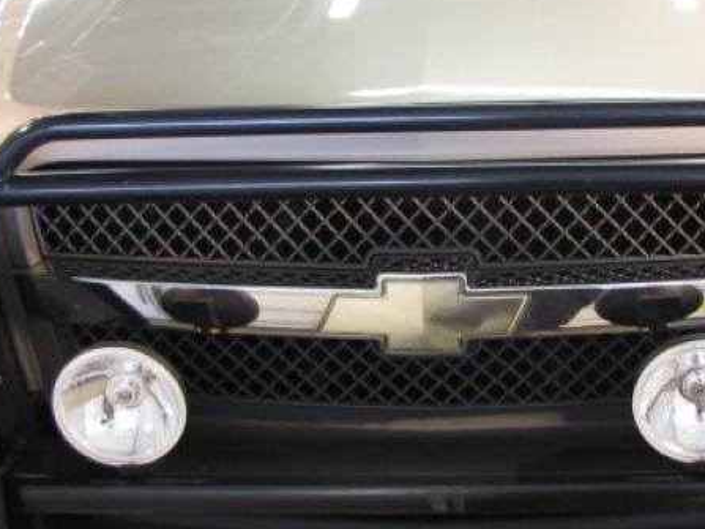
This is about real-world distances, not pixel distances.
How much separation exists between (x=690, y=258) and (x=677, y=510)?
29 centimetres

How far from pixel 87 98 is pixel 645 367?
748mm

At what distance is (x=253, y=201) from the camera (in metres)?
1.48

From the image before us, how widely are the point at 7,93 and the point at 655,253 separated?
2.72 feet

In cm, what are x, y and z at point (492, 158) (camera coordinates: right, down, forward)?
(16, -12, 149)

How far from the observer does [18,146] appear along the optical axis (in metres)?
1.50

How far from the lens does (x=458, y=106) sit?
4.84 feet

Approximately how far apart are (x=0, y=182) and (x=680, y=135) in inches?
30.7

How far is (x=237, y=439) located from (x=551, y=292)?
0.43 meters

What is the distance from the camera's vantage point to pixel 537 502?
1.50 meters

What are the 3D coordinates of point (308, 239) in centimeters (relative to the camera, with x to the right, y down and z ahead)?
(-5, -3, 157)

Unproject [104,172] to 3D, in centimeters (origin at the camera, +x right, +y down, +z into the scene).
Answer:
(-28, -11, 152)

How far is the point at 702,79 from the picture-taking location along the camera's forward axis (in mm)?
1541

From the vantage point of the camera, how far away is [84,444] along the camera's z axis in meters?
1.52

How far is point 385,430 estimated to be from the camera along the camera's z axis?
1605 millimetres

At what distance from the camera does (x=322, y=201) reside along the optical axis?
1.54 metres

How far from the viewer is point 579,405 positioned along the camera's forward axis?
1599 mm

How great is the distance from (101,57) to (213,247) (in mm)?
313
